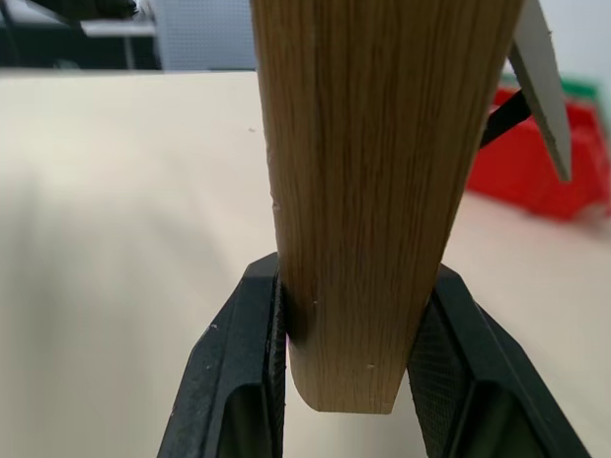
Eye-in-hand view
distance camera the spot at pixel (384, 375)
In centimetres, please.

8.9

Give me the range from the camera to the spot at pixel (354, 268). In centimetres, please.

6.8

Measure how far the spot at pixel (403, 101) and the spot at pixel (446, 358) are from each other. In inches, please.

1.6

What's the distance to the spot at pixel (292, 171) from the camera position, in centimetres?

6.0

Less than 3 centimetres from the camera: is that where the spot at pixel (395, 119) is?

No

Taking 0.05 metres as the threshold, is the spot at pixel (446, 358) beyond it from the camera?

Yes

